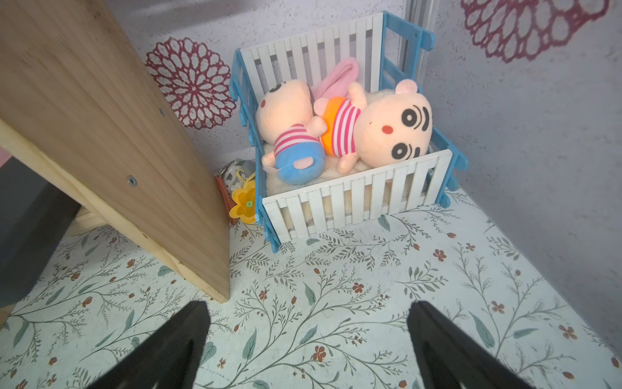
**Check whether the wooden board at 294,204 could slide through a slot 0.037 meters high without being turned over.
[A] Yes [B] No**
[B]

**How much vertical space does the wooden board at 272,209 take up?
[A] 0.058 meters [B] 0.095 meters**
[B]

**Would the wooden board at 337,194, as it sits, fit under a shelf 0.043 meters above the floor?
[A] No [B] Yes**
[A]

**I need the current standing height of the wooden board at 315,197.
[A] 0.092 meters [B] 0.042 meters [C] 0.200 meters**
[A]

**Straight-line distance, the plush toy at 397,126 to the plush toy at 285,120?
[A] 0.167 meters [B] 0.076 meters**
[A]

